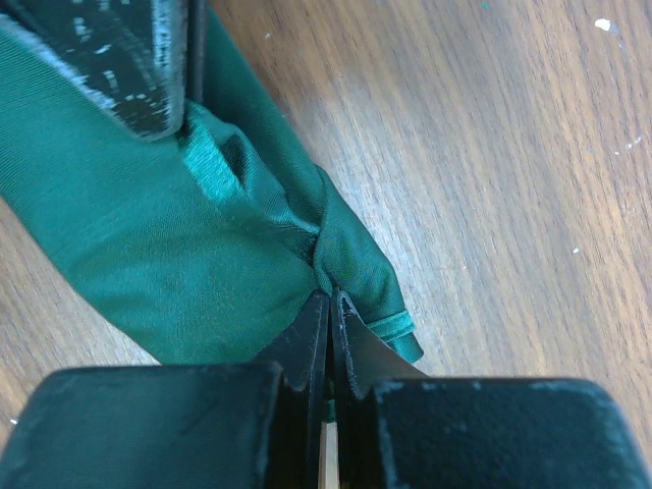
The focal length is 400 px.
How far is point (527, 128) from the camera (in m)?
0.16
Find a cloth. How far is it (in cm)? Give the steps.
Pixel: (198, 234)
Endpoints: (75, 289), (293, 135)
Apparent size = √((293 - 75)² + (289 - 135)²) = 267 px
True size ≈ 9.0 cm
Distance = focal length × true size / apparent size = 400 × 9.0 / 267 = 13.5 cm
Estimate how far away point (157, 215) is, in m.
0.13
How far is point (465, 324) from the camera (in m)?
0.17
